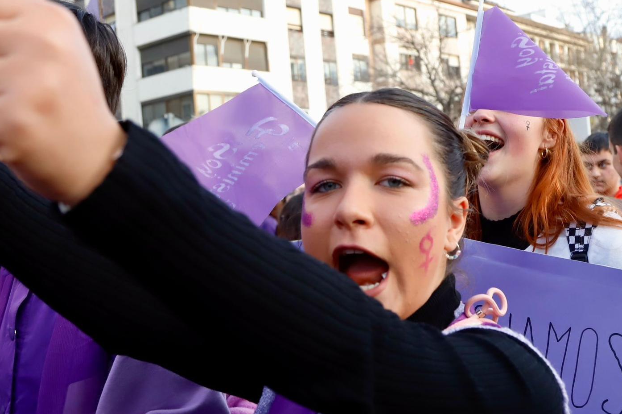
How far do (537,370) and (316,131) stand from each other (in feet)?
2.31

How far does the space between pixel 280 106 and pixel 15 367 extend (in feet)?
4.24

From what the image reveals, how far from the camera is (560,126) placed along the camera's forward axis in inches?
121

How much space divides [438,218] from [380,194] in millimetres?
157

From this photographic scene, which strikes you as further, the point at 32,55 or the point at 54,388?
the point at 54,388

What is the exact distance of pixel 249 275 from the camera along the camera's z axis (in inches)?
32.0

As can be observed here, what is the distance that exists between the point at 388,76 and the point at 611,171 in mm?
23323

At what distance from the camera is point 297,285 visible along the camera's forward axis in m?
0.85

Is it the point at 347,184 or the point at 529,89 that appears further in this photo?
the point at 529,89

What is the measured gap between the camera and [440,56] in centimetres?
2847

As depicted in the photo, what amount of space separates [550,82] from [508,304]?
909mm

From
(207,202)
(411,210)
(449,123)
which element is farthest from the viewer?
(449,123)

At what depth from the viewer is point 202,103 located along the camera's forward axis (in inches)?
1175

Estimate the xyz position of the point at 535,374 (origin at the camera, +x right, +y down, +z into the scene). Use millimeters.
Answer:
(344, 257, 1105)

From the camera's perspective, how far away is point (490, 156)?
2.96 metres

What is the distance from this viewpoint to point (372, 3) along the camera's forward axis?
1587 inches

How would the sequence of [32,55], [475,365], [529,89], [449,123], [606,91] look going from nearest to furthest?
[32,55]
[475,365]
[449,123]
[529,89]
[606,91]

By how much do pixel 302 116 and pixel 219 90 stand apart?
94.0 feet

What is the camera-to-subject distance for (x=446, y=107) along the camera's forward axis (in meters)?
27.6

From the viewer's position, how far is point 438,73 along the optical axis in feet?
97.5

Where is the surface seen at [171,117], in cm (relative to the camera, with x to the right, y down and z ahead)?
(-548, -351, 2754)

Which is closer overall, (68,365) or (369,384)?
(369,384)

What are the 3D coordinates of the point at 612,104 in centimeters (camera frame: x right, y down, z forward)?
(1047, -356, 2529)
